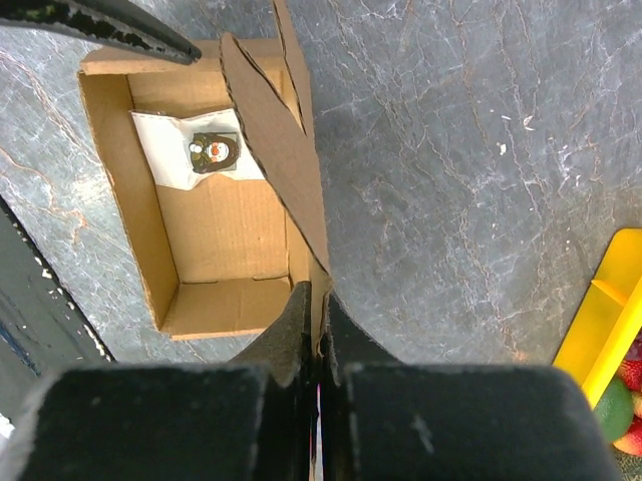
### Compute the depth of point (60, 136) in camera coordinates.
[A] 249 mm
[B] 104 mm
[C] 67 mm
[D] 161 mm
[A] 249 mm

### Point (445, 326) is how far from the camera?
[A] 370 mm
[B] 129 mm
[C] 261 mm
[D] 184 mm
[A] 370 mm

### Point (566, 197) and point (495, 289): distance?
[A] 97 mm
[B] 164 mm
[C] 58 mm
[A] 97 mm

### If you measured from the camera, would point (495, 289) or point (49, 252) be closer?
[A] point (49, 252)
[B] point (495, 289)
[A] point (49, 252)

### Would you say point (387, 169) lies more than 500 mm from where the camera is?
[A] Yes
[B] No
[B] No

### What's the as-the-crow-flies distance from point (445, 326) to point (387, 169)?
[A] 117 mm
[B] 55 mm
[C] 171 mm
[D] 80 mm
[C] 171 mm

